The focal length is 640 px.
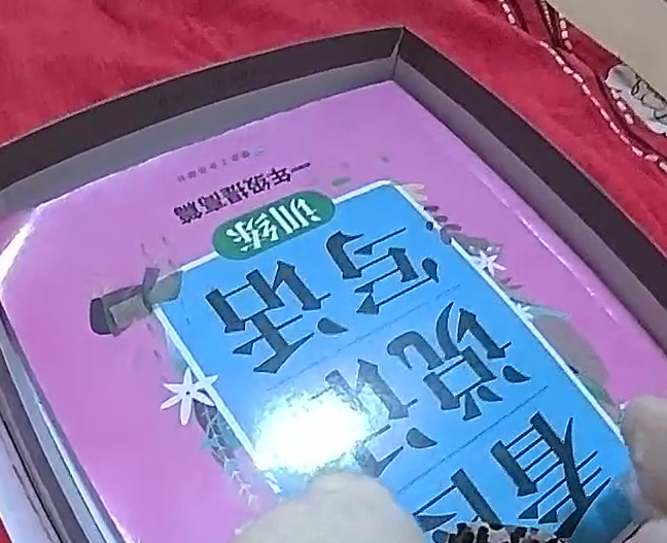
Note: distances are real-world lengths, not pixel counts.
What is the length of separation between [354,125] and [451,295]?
9.8cm

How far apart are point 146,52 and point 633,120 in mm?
267

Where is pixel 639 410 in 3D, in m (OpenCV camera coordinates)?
(0.085, 0.035, 0.157)

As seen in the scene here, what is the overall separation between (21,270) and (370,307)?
129 mm

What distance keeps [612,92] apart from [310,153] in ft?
0.620

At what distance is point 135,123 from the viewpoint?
0.820 feet

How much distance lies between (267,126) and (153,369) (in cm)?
12.7

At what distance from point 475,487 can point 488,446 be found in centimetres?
1.6

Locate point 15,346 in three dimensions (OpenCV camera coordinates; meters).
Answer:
(-0.108, 0.021, 0.195)

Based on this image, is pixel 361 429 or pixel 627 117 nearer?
pixel 361 429

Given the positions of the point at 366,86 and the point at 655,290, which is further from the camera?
the point at 366,86

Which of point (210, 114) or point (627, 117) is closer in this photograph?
point (210, 114)

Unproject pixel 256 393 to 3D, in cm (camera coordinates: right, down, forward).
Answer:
(-2.5, 3.8, 19.8)

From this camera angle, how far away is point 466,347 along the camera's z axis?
219 millimetres

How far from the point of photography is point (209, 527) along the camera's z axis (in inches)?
6.68

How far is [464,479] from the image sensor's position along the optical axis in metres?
0.188

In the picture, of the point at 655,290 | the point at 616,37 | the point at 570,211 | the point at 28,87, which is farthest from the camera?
the point at 616,37

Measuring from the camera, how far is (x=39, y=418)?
18.0 centimetres

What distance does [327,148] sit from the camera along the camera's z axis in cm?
27.3

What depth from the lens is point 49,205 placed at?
0.763 feet

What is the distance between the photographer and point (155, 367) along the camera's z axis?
0.199 metres

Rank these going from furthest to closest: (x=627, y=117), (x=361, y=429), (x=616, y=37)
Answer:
(x=616, y=37) → (x=627, y=117) → (x=361, y=429)

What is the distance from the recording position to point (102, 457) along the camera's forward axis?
17.8 centimetres
